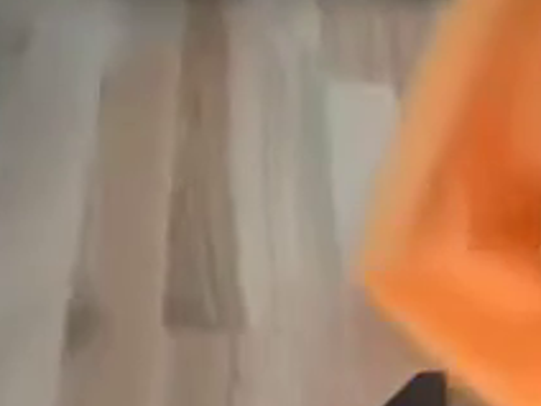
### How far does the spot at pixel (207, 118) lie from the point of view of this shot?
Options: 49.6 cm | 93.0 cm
49.6 cm

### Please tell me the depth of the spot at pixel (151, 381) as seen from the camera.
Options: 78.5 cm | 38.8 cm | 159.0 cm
38.8 cm

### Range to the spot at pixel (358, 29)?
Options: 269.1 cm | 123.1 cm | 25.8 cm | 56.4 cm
56.4 cm

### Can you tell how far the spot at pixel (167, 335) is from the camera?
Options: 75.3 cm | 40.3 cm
40.3 cm

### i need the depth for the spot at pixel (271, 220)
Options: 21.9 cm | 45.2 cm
45.2 cm

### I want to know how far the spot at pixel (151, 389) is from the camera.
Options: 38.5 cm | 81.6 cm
38.5 cm

